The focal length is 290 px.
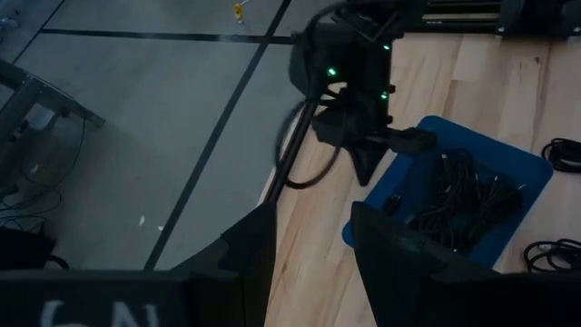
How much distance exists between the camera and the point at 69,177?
2.35 meters

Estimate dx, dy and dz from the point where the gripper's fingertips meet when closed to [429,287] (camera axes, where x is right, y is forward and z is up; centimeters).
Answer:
(1.8, -5.0, -0.6)

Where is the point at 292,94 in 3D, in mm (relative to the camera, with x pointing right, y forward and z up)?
(1, 1884, 463)

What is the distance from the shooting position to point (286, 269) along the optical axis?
53.0 cm

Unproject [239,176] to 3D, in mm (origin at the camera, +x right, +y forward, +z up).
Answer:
(-319, 1758, -62)

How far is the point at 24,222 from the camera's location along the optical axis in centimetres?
227.4

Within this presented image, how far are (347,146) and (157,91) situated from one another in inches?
95.68

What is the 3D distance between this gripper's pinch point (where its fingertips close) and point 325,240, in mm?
435

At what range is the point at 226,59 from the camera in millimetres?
2289

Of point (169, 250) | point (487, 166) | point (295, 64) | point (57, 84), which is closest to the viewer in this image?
point (295, 64)

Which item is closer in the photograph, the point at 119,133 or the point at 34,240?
the point at 34,240

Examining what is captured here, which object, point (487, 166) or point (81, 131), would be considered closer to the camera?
point (487, 166)

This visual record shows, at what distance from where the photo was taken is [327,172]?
0.58 m

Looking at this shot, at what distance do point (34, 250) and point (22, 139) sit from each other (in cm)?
128.9

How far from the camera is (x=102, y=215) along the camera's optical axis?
2.04 m

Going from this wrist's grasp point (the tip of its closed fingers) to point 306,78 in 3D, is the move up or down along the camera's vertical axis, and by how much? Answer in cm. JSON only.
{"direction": "up", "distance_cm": 12.0}

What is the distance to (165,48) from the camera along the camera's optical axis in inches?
105.11

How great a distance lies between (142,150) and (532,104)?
2.27m

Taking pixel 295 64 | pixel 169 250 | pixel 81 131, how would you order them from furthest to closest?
pixel 81 131
pixel 169 250
pixel 295 64

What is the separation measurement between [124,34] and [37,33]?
5.841 feet

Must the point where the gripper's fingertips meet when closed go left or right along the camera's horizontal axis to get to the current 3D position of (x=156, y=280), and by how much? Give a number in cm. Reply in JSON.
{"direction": "left", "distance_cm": 2.6}

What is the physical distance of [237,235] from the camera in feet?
0.25

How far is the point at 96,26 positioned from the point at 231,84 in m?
2.39

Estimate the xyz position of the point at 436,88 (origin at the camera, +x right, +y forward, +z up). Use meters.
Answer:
(0.282, 0.574, 0.153)

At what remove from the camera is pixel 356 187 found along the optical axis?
1.794 feet

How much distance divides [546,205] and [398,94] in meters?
0.31

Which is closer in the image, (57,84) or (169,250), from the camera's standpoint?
(169,250)
